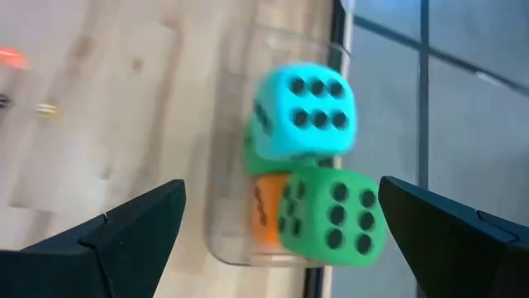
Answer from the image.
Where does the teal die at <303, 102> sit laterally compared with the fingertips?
right: 2.4 cm
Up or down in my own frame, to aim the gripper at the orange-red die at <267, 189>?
down
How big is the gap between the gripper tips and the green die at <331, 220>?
12.9 cm
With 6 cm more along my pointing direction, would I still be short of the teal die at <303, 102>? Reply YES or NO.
YES
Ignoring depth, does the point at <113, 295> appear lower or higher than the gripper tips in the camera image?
lower
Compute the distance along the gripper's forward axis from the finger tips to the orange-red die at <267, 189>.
18.0 cm
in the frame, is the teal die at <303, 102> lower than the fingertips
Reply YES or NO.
NO
